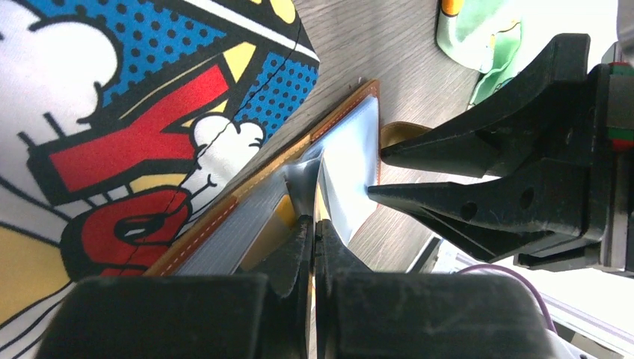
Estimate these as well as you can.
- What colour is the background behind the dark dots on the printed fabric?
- It is blue.
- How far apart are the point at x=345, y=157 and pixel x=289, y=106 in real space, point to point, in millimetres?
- 70 mm
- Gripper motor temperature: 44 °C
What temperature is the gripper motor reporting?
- 44 °C
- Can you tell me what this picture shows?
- A wrist or hand-held camera looks down past dark gripper fingers at a brown-edged, wallet-like item, next to a comic-style printed fabric and another black gripper on a wooden-looking surface.
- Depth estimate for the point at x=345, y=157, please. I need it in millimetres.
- 171 mm
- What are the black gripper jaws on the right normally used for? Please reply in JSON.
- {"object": "black gripper jaws", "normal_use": "grasping and holding objects"}
